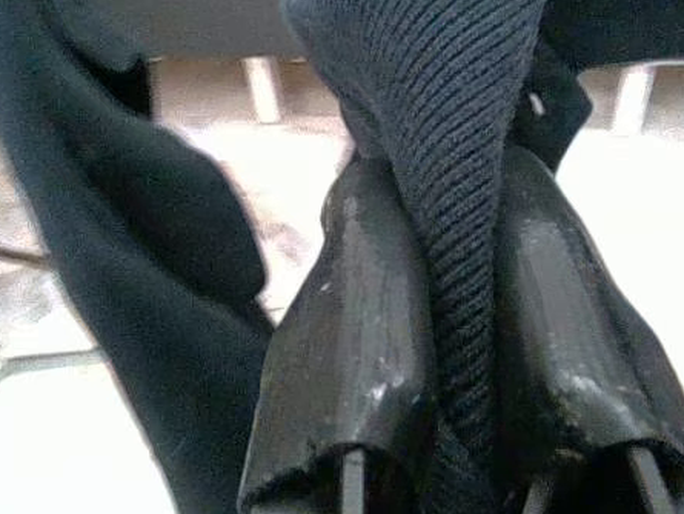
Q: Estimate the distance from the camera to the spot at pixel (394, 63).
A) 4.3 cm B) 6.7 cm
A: B)
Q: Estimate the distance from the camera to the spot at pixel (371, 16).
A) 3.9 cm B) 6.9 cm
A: B)
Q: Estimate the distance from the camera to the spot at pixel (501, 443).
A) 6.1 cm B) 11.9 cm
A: A)
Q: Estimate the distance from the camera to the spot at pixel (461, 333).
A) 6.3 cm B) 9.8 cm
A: A)
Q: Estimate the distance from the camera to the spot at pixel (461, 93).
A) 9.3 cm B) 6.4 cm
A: B)
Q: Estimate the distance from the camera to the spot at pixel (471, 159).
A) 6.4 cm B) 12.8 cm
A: A)
